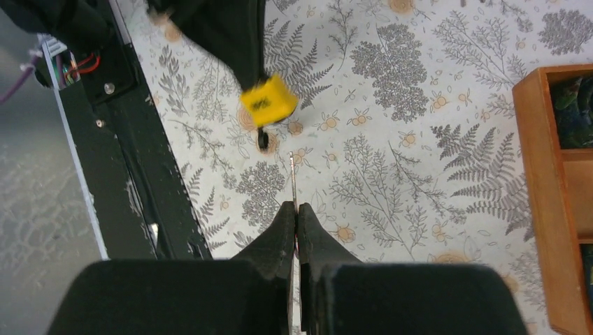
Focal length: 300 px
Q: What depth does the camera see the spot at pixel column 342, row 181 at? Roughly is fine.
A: 353 millimeters
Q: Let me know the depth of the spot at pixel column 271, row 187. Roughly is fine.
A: 362 millimeters
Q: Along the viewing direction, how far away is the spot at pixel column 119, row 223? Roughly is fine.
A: 373 millimeters
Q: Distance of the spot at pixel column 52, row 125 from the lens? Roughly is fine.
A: 414 millimeters
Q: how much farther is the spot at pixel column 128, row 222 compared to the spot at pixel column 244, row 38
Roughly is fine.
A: 131 millimeters
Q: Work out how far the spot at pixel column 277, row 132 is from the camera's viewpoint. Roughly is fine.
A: 374 millimeters
